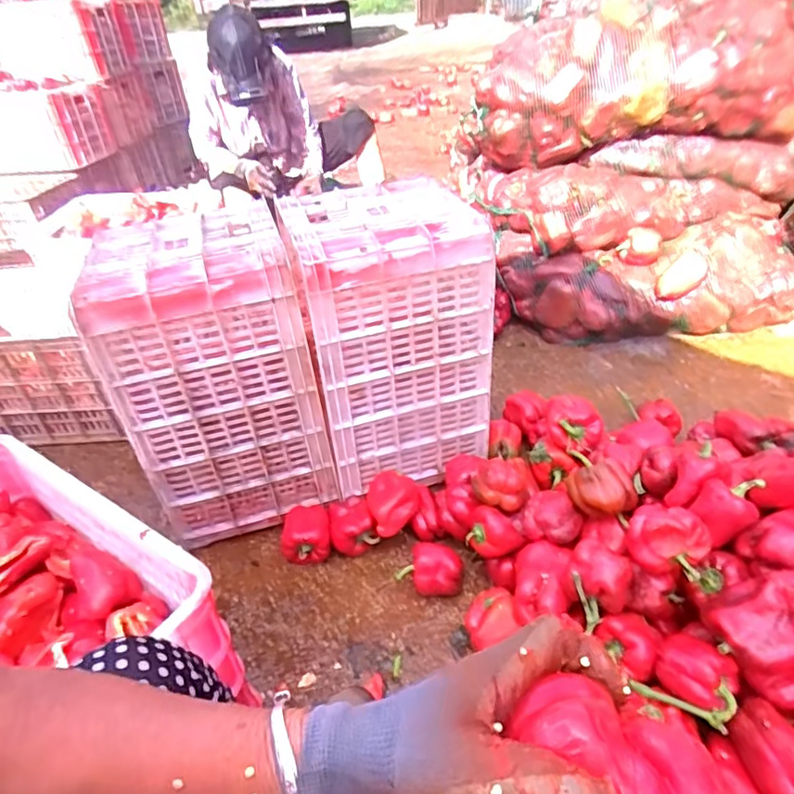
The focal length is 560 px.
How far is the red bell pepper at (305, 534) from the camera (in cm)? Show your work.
Opposite edges: (305, 505), (305, 564)
True span ~ 10.3 cm
Span in pixels = 564 - 505 = 59 px
Distance from the camera = focal length * true span / span in pixels = 560 * 10.3 / 59 = 97.8 cm
